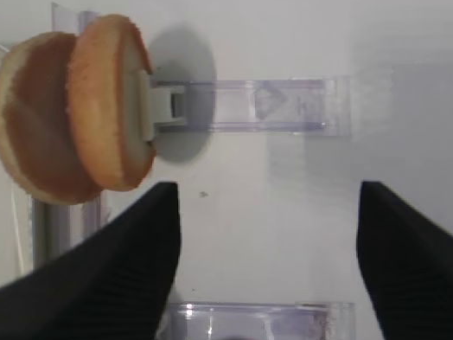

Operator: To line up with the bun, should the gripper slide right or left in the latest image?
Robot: left
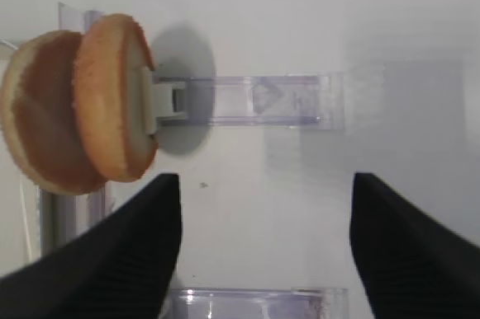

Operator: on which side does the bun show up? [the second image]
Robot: left
